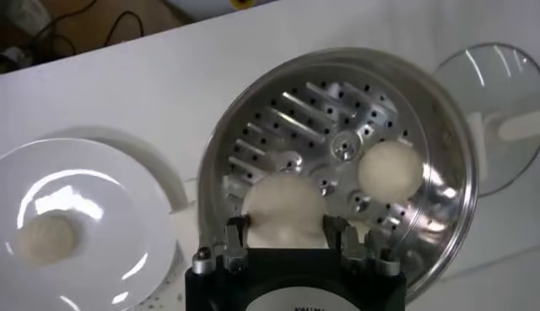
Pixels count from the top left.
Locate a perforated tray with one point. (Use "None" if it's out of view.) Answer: 338,110
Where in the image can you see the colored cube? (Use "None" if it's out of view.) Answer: None
